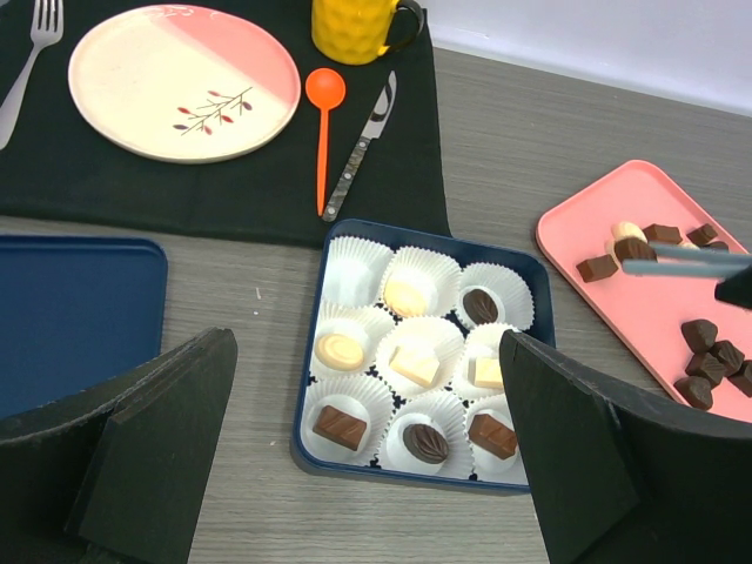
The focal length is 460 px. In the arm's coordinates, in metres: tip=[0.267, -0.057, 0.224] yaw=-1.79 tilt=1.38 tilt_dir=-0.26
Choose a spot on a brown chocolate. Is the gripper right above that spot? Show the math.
Brown chocolate: pixel (693, 388)
Where the gripper would land: (311, 446)
Gap right in the picture ~ 0.329 m
Gap up in the picture ~ 0.055 m
Picture right, in the arm's axes = (cos(yaw), sin(yaw)) = (cos(-1.79), sin(-1.79)) = (-0.217, -0.976)
Picture up, in the arm's axes = (-sin(yaw), cos(yaw)) = (0.976, -0.217)
Move = gap right * picture right + gap up * picture up = 0.329 * (-0.217, -0.976) + 0.055 * (0.976, -0.217) = (-0.018, -0.333) m
Target = tip + move = (0.267, -0.057) + (-0.018, -0.333) = (0.249, -0.390) m
Length of the move = sqrt((-0.018)**2 + (-0.333)**2) = 0.333 m
Lined up (within 0.02 m)? 0.333 >= 0.02, so no
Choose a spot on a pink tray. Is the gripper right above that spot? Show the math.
Pink tray: pixel (646, 308)
Where the gripper would land: (311, 446)
Gap right in the picture ~ 0.319 m
Gap up in the picture ~ 0.139 m
Picture right, in the arm's axes = (cos(yaw), sin(yaw)) = (cos(-1.79), sin(-1.79)) = (-0.217, -0.976)
Picture up, in the arm's axes = (-sin(yaw), cos(yaw)) = (0.976, -0.217)
Move = gap right * picture right + gap up * picture up = 0.319 * (-0.217, -0.976) + 0.139 * (0.976, -0.217) = (0.066, -0.342) m
Target = tip + move = (0.267, -0.057) + (0.066, -0.342) = (0.333, -0.399) m
Length of the move = sqrt(0.066**2 + (-0.342)**2) = 0.348 m
Lined up (within 0.02 m)? 0.348 >= 0.02, so no
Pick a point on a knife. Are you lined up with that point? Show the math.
Knife: pixel (371, 132)
Where the gripper would land: (311, 446)
Gap right in the picture ~ 0.041 m
Gap up in the picture ~ 0.306 m
Picture right, in the arm's axes = (cos(yaw), sin(yaw)) = (cos(-1.79), sin(-1.79)) = (-0.217, -0.976)
Picture up, in the arm's axes = (-sin(yaw), cos(yaw)) = (0.976, -0.217)
Move = gap right * picture right + gap up * picture up = 0.041 * (-0.217, -0.976) + 0.306 * (0.976, -0.217) = (0.290, -0.106) m
Target = tip + move = (0.267, -0.057) + (0.290, -0.106) = (0.557, -0.163) m
Length of the move = sqrt(0.290**2 + (-0.106)**2) = 0.309 m
Lined up (within 0.02 m)? 0.309 >= 0.02, so no
